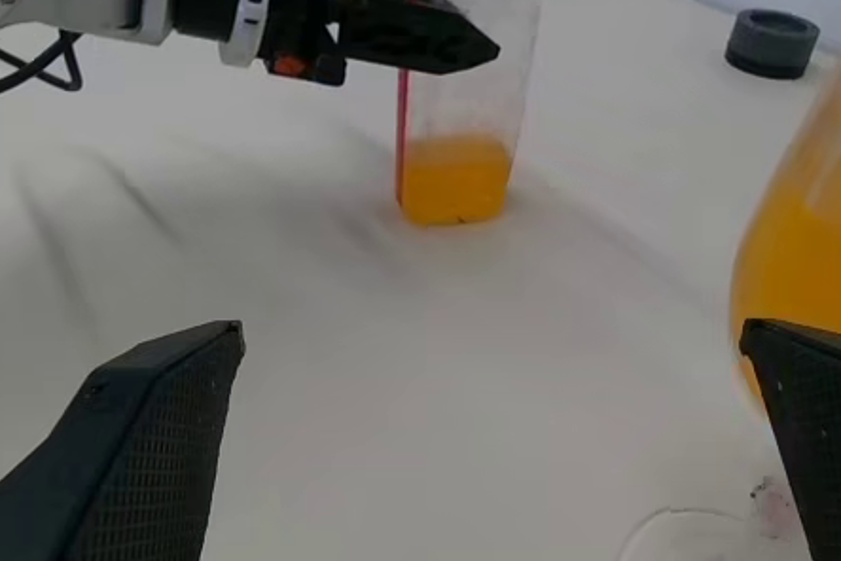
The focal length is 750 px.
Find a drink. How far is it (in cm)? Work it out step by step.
Pixel: (455, 177)
Edges: (402, 180), (508, 180)
Size in pixels = 508 - 402 = 106 px
Real size: about 5.6 cm
Depth = focal length * real size / size in pixels = 750 * 5.6 / 106 = 39.6 cm
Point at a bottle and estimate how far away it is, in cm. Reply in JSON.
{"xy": [459, 120], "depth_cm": 35.7}
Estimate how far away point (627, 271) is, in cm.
36.7
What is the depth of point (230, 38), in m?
0.303
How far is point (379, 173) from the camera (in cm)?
42.2
